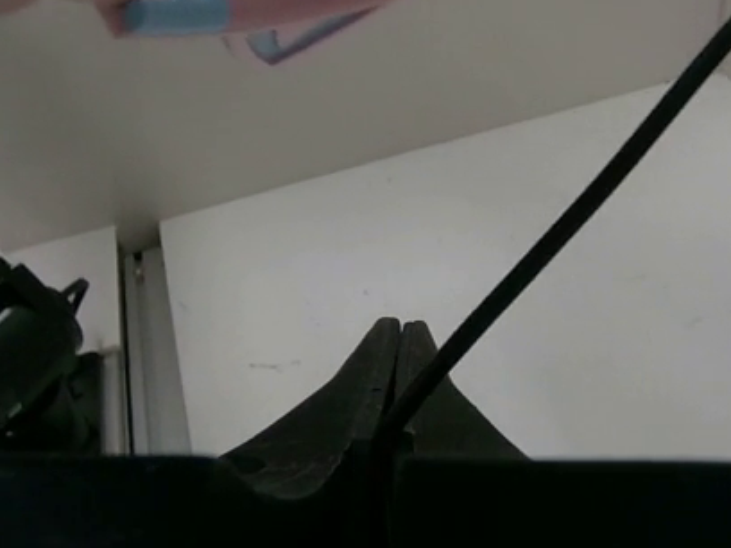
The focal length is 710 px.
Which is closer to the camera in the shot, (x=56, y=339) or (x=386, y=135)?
(x=56, y=339)

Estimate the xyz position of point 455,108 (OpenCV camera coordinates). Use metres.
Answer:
(0.102, -0.186, 0.778)

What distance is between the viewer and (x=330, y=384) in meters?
0.107

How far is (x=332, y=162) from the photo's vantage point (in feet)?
2.531

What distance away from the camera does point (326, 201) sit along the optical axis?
73.4 centimetres

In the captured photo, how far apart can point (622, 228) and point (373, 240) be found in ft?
0.755

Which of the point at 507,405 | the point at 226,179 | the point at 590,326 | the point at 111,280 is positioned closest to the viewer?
the point at 507,405

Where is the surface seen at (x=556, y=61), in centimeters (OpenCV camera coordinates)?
(21.9, -24.4, 78.2)

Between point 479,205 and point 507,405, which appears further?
point 479,205

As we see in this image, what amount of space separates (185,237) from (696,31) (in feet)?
2.112

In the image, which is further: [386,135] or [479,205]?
[386,135]

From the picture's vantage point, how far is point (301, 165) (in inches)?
29.97

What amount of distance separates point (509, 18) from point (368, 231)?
0.934 ft

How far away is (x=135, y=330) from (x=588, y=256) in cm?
40.0

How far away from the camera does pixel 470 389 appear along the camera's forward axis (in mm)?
505

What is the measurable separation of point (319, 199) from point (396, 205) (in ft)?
0.279

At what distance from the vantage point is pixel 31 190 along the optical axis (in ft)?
2.278

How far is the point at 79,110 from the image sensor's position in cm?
66.2

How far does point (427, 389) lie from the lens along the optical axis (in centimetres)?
10.3

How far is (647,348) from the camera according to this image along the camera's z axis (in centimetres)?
50.7

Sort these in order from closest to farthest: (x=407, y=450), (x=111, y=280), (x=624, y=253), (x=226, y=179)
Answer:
(x=407, y=450)
(x=624, y=253)
(x=111, y=280)
(x=226, y=179)

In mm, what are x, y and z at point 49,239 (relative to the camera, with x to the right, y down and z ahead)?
(-314, -36, 728)

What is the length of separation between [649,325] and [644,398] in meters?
0.076
